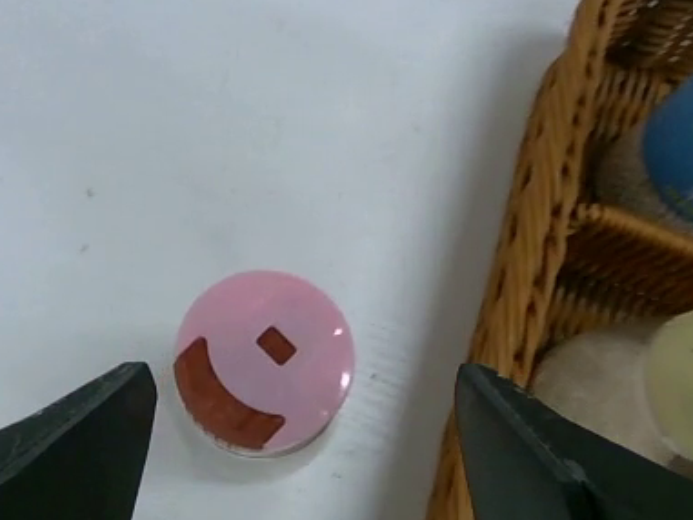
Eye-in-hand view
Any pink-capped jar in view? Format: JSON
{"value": true}
